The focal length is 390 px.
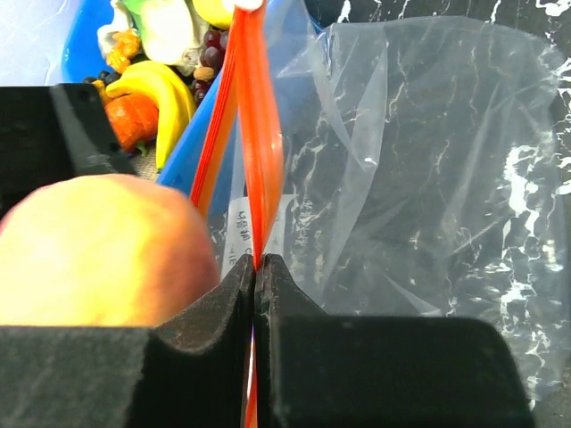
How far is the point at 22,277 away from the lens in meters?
0.110

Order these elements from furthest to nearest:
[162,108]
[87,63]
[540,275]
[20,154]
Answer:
[87,63]
[162,108]
[540,275]
[20,154]

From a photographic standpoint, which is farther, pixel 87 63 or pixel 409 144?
pixel 87 63

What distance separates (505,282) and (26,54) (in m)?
0.668

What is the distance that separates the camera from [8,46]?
0.540m

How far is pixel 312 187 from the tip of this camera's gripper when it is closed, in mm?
260

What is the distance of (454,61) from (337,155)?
12.8cm

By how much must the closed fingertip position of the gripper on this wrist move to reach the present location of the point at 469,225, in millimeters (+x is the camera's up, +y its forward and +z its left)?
(10, 148, -152)

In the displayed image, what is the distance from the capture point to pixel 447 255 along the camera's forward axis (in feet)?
1.005

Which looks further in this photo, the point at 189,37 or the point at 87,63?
the point at 87,63

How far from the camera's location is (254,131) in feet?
0.422

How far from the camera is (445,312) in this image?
303 millimetres

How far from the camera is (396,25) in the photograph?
1.167 ft

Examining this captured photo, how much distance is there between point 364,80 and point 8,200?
12.13 inches

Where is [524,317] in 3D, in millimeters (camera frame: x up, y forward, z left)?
(-72, 268, -165)

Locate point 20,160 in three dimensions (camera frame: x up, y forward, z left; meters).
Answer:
(0.026, 0.180, 0.125)

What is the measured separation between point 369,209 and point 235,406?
28.7 cm

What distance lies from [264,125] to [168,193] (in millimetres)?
40

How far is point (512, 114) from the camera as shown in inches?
11.23

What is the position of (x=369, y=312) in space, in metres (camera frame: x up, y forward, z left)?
(-0.088, 0.345, -0.075)

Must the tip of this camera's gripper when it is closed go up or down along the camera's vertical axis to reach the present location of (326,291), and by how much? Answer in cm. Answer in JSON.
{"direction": "down", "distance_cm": 5.6}

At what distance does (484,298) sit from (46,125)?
302mm

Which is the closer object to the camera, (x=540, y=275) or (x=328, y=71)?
(x=540, y=275)

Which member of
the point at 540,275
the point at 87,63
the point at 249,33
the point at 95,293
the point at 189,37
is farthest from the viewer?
the point at 87,63

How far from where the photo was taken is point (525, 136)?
10.95 inches

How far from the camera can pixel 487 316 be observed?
28.2cm

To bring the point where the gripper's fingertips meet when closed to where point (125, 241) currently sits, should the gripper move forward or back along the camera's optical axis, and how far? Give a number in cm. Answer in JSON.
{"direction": "back", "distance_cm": 3.4}
